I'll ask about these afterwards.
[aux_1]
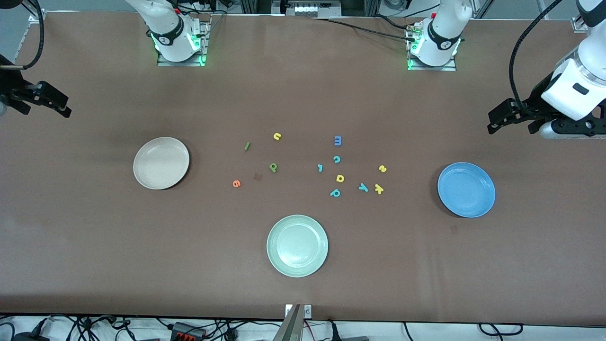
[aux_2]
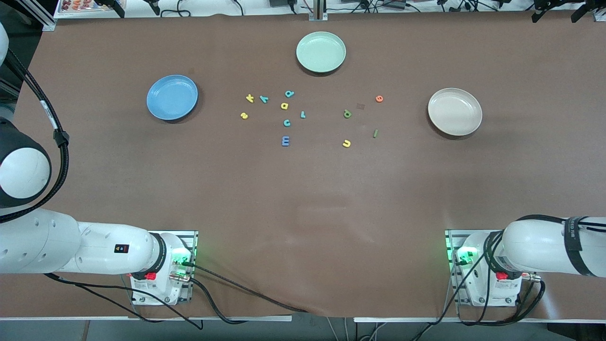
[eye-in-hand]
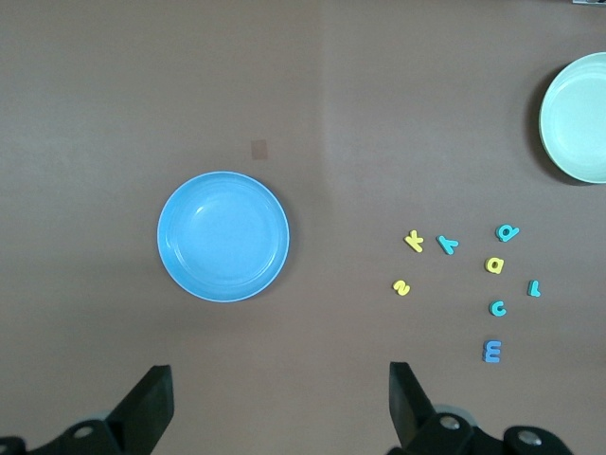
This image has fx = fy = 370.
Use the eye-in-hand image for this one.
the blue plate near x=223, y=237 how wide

19.8 centimeters.

